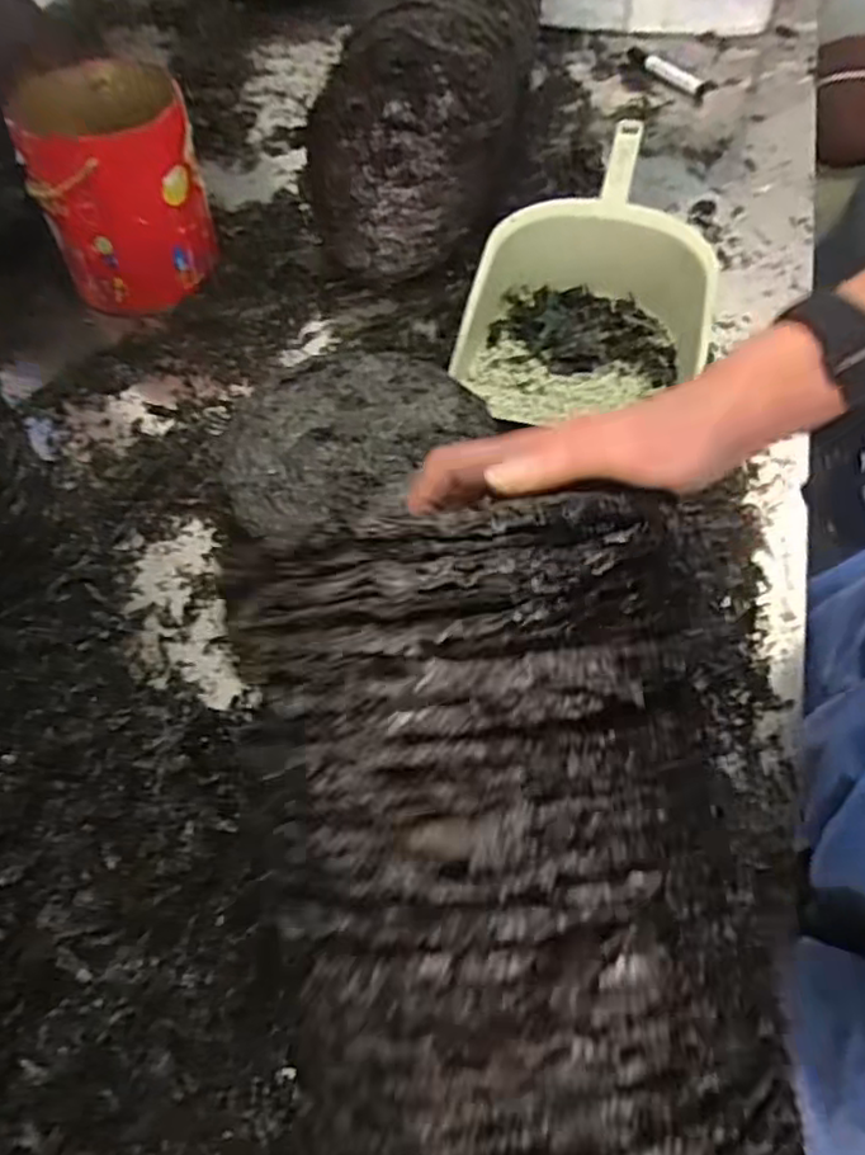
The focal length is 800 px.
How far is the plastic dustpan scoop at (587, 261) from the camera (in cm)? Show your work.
Endpoints: (618, 123), (618, 404)
True size ≈ 27.0 cm
Size in pixels = 404 − 123 = 281 px
Distance = focal length × true size ÷ size in pixels = 800 × 27.0 ÷ 281 = 76.9 cm
